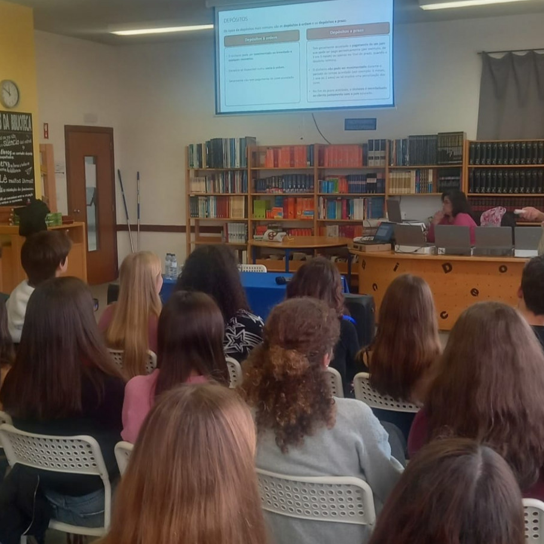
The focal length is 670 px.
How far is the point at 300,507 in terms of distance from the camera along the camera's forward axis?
5.41 ft

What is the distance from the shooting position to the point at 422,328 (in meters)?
2.40

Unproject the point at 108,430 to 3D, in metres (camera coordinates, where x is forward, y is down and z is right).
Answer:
(2.19, 0.51, -0.53)

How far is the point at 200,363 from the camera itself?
6.99 feet

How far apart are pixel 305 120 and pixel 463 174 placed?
212cm

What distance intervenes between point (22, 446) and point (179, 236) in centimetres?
711

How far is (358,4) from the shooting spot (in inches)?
230

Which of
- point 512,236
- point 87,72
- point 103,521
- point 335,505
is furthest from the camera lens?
point 87,72

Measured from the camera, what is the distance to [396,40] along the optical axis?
7509mm

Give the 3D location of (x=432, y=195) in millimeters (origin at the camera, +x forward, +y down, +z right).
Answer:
(7597, -876, 1844)

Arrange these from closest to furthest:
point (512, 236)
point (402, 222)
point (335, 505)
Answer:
point (335, 505), point (512, 236), point (402, 222)

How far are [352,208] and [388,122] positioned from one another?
109 centimetres

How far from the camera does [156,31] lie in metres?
7.65

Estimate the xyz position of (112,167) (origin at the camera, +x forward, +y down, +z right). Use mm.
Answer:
(9050, -1424, -2168)

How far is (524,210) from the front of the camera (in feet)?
13.7

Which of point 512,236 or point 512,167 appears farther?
point 512,167

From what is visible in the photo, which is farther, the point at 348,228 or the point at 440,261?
the point at 348,228

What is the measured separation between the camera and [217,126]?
341 inches

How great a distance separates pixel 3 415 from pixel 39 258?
1346 millimetres

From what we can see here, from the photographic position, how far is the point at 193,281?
3.22 meters

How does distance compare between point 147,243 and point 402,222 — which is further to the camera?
point 147,243

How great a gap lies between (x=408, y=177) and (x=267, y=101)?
2.05 m

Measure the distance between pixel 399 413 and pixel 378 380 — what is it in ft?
0.63
